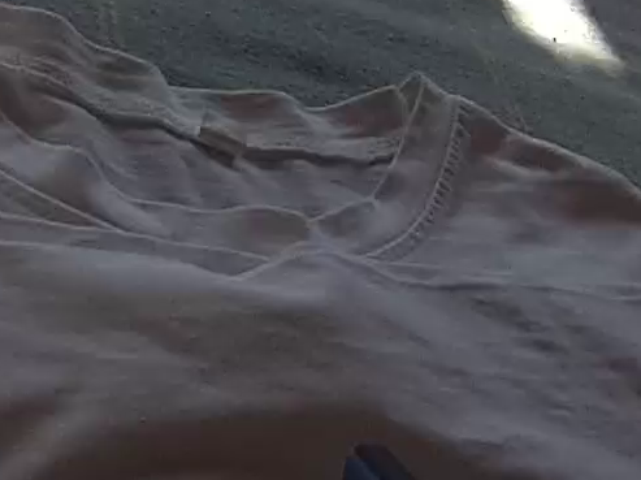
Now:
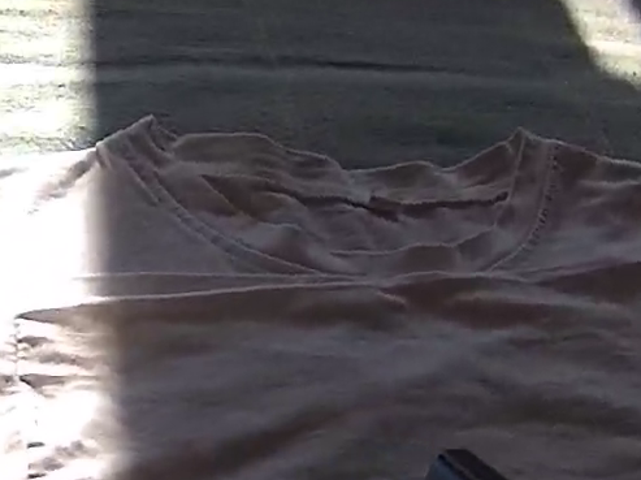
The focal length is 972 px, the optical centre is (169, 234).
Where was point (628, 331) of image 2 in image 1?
[549, 377]
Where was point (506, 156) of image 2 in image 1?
[396, 106]
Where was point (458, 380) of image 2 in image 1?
[307, 428]
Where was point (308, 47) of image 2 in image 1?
out of view
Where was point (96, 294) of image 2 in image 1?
out of view
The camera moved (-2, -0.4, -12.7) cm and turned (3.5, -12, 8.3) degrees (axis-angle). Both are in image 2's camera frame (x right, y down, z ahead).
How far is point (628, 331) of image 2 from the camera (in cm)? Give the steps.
Same point in image 1: (549, 377)
Lens distortion: too large to triangulate
Depth by eye ≈ 34.7 cm
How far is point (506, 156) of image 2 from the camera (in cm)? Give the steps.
Same point in image 1: (396, 106)
Lens distortion: too large to triangulate
Depth by eye ≈ 41.9 cm
